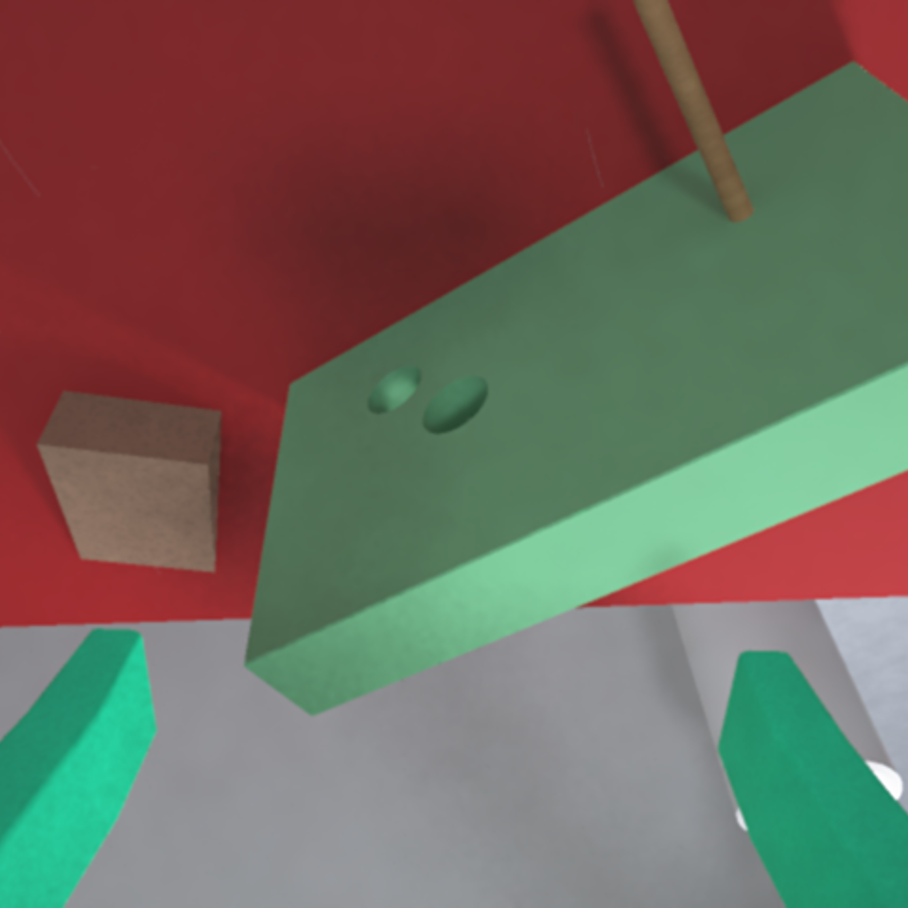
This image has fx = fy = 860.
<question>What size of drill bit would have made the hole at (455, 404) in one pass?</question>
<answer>roughly 0.8 inches</answer>
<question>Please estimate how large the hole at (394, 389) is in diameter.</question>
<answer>roughly 0.8 inches</answer>
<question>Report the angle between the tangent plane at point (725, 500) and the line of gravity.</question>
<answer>roughly 90 degrees</answer>
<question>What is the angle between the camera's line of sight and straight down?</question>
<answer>roughly 41 degrees</answer>
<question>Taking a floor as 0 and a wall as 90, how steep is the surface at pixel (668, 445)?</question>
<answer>roughly 90 degrees</answer>
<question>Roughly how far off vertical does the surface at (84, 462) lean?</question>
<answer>roughly 71 degrees</answer>
